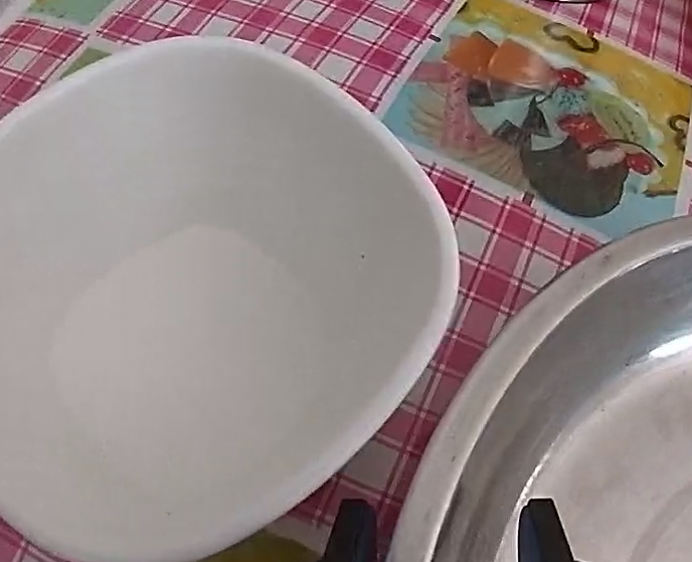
Q: how far away is the point at (522, 387) from the camera in this shot
a: 381 mm b: 115 mm c: 210 mm d: 64 mm
A: b
Q: How far is the point at (494, 536) from me, looking through this camera?
a: 121 mm b: 221 mm
A: a
Q: Which has the larger distance to the camera, the point at (545, 429) or the point at (488, 148)?
a: the point at (488, 148) b: the point at (545, 429)
A: a
Q: Let me know the depth of the point at (599, 49).
a: 143 mm b: 258 mm
A: b
Q: Which is farther out, the point at (382, 221) or the point at (515, 34)?
a: the point at (382, 221) b: the point at (515, 34)
A: b
Q: Determine the distance from the point at (382, 221) to the point at (515, 34).
a: 16 mm b: 77 mm c: 35 mm d: 167 mm
A: d
Q: Based on this photo, what's the distance between the point at (522, 387) and the point at (599, 49)?
a: 210 mm b: 124 mm
A: a
